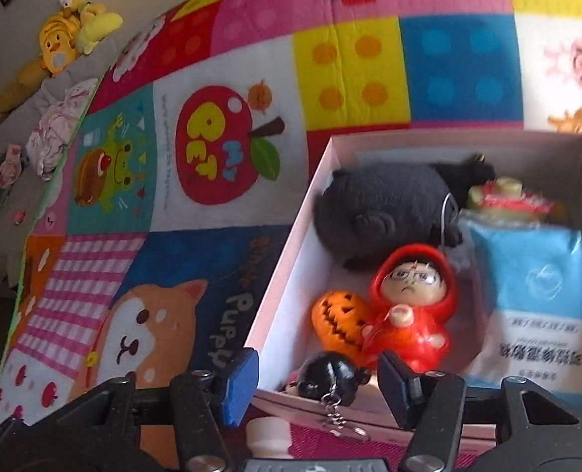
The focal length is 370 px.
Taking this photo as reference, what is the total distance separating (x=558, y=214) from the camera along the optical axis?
195mm

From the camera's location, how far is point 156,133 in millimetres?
429

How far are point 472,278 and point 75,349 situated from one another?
384 millimetres

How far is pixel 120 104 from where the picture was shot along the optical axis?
0.466 m

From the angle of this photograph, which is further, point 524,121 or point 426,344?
point 524,121

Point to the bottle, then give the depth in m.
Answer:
[267,435], 0.188 m

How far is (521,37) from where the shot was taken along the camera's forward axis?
0.230m

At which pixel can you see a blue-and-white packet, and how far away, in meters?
(539, 300), 0.149 meters

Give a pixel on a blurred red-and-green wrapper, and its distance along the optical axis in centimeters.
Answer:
(514, 199), 21.0 centimeters

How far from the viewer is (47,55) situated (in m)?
1.175

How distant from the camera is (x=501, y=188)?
217mm

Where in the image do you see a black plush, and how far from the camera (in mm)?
[385, 211], 212 mm

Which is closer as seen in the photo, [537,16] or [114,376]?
[537,16]

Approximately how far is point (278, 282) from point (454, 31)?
0.250 meters

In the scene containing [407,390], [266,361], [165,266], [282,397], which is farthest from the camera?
[165,266]

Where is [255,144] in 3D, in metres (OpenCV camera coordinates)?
(-0.036, -0.093, 0.368)

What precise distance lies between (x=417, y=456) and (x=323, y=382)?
106 millimetres

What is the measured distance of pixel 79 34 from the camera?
1.047 metres

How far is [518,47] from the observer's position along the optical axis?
0.235m

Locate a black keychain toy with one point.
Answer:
(335, 378)

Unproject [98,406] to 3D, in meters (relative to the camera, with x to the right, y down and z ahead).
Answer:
(-0.047, 0.039, 0.073)

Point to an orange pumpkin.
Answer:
[339,318]

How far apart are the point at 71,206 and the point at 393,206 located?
0.498m
